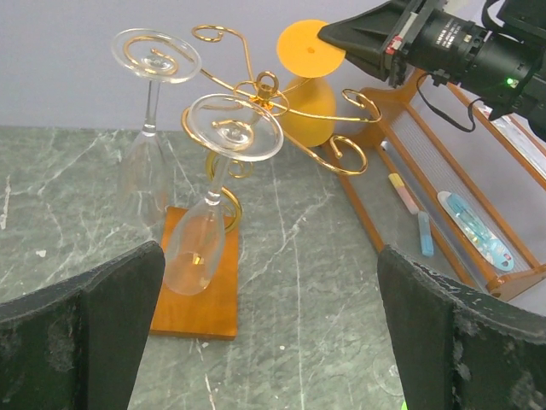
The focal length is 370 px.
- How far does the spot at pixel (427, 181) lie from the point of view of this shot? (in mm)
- 665 millimeters
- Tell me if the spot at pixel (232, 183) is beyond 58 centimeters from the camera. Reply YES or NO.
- YES
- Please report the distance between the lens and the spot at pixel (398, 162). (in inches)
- 35.7 inches
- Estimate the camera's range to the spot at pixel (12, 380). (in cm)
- 6.8 centimeters
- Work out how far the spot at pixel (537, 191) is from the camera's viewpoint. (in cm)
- 69.4 centimeters
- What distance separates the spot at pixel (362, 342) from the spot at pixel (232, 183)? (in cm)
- 37.2 centimeters
